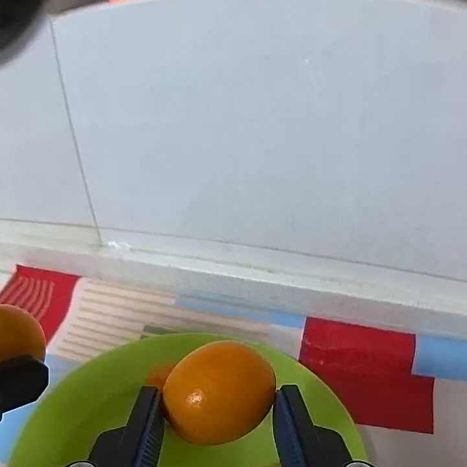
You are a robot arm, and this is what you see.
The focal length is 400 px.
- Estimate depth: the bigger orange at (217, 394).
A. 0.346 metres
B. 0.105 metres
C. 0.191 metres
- B
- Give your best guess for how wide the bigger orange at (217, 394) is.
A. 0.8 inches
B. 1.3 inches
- B
